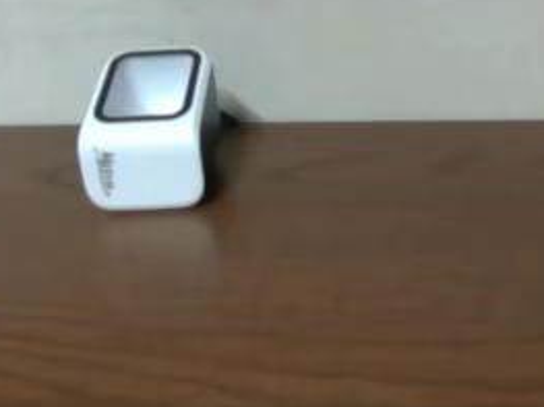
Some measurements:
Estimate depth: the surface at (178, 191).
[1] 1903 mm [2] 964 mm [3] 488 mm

[3]

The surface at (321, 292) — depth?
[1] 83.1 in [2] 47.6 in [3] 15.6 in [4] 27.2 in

[3]

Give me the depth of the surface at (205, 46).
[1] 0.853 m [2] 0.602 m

[2]

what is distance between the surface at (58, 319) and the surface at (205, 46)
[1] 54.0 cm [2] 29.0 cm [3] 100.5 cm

[2]

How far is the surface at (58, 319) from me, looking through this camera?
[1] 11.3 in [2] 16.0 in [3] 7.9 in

[2]

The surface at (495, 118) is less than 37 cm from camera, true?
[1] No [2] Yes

[1]

